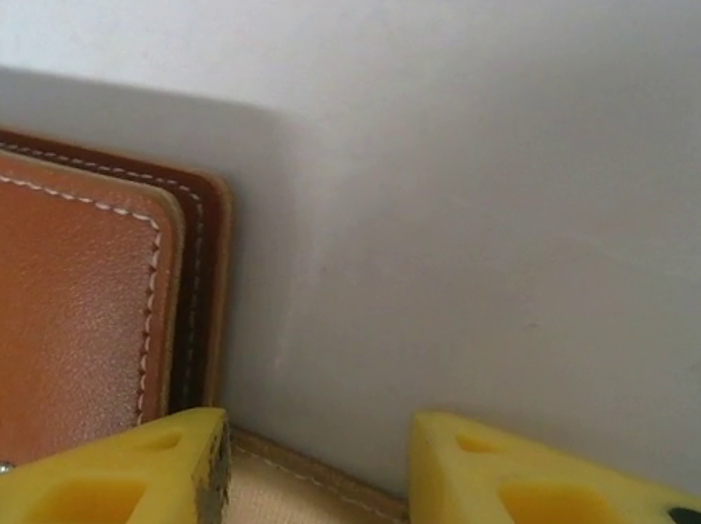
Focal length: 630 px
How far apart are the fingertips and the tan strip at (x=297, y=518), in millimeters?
That's about 13 mm.

